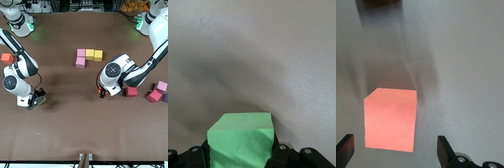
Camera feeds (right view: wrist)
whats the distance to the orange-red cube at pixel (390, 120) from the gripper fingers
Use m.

0.027 meters

